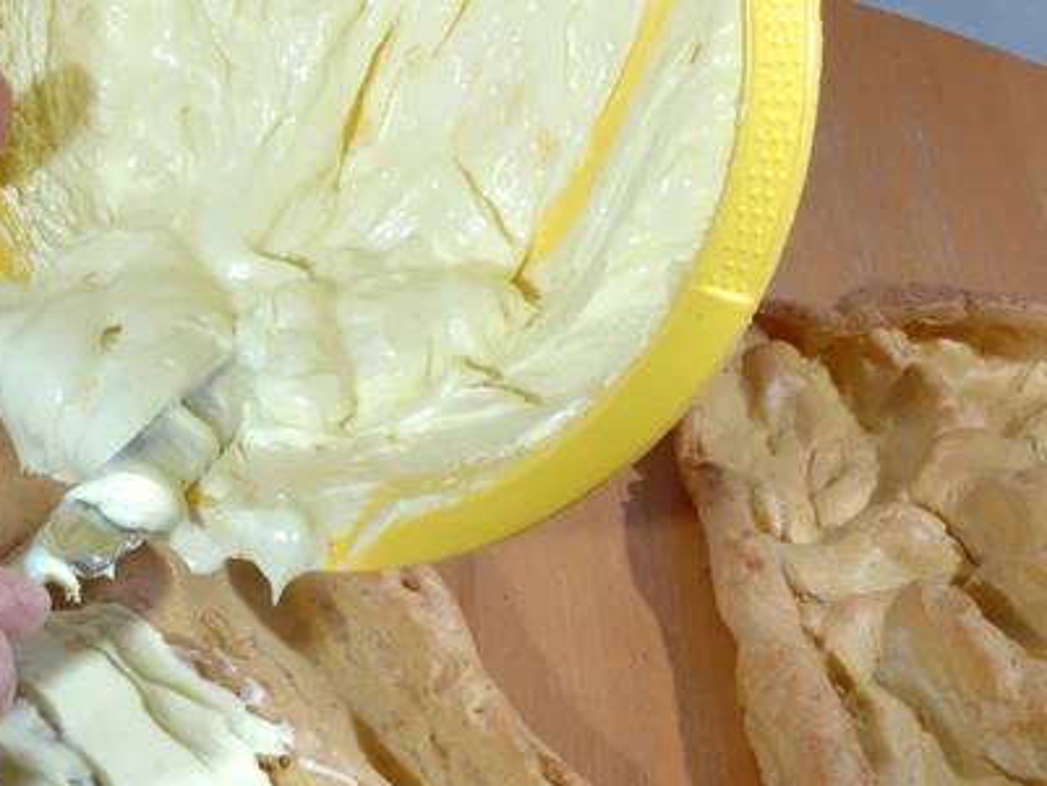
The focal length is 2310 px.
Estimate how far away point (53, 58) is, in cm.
61.0
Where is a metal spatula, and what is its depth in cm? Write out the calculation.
Location: (144, 458)
Edge pixels: (37, 581), (246, 369)
Size in pixels = sqrt((246 - 37)^2 + (581 - 369)^2) = 298 px
Real size: about 7.0 cm
Distance = focal length * real size / size in pixels = 2310 * 7.0 / 298 = 54.3 cm
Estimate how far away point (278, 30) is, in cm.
60.4
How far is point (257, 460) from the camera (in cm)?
58.0
